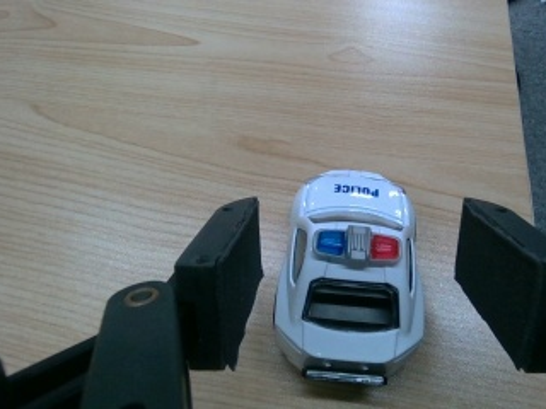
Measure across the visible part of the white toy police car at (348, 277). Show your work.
Physical size ≈ 6.5 cm
Edges: (348, 171), (348, 382)
Apparent size = 382 − 171 = 211 px
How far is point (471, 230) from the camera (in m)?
0.093
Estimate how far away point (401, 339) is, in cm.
9.2
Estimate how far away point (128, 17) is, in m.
0.184
